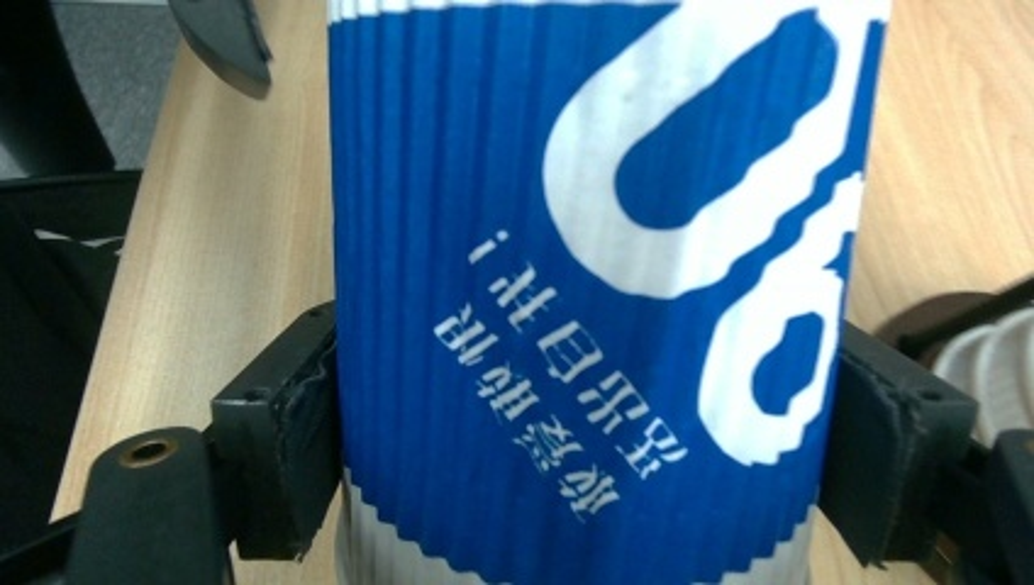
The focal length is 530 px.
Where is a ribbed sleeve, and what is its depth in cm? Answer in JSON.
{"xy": [586, 279], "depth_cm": 5.1}
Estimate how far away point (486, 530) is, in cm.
6.0
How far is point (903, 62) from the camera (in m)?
0.254
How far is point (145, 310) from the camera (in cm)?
16.1
